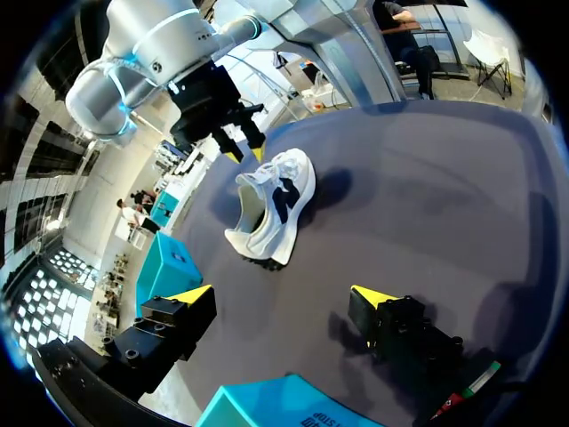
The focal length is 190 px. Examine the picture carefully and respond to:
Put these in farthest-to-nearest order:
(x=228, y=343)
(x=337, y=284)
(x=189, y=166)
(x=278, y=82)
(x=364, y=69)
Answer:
(x=189, y=166) → (x=278, y=82) → (x=364, y=69) → (x=228, y=343) → (x=337, y=284)

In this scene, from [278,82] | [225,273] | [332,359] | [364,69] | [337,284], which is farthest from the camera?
[278,82]

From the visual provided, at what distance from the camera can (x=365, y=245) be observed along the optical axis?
0.273m

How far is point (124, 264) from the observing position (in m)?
5.751

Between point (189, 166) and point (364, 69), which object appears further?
point (189, 166)

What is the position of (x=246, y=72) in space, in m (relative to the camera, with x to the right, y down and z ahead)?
(-0.672, -2.711, 2.690)

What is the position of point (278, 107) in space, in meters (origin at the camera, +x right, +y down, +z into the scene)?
(-0.073, -2.011, 2.997)

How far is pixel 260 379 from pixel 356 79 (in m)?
1.002

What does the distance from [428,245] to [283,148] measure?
1.722ft

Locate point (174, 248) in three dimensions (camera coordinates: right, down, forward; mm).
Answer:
(-414, 117, 631)

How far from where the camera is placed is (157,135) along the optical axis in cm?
481.7

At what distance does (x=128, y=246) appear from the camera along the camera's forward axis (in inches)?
234.84

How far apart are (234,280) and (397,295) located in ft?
1.175

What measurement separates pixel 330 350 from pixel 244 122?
1.179 feet

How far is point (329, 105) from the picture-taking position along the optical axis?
2.091 meters

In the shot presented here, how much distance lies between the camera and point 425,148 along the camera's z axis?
0.875ft

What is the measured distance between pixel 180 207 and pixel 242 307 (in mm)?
1390

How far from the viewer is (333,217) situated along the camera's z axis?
0.340 metres

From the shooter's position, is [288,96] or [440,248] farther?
[288,96]

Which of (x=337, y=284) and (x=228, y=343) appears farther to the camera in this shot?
(x=228, y=343)

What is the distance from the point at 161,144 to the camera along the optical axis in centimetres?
416.1

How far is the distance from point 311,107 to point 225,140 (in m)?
2.484

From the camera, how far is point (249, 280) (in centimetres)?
39.7
